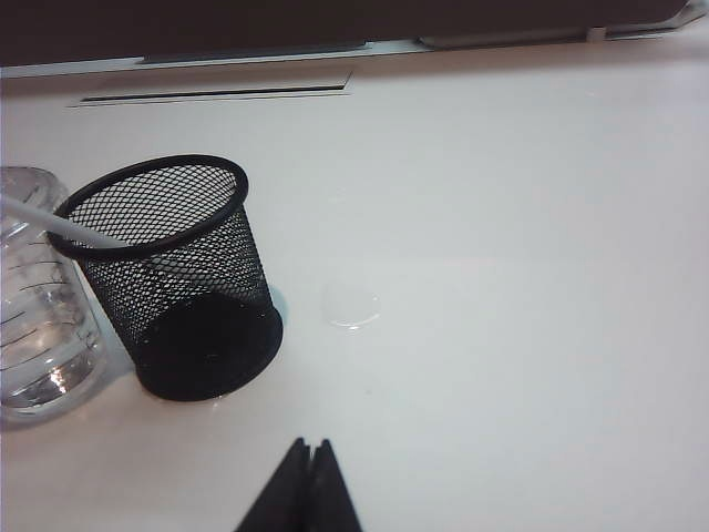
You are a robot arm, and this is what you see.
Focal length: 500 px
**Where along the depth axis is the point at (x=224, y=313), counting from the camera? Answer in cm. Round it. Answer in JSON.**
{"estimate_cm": 25}

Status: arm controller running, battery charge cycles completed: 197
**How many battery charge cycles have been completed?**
197 cycles

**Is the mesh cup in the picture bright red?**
No, the mesh cup is black.

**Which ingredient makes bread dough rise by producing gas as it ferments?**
Yeast

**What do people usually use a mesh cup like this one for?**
It is usually used to hold pens and pencils on a desk.

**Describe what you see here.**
A black mesh cup stands on a white surface beside a clear container of liquid, with a pale stick leaning across the cup's rim and the dark tips of a gripper at the bottom edge.

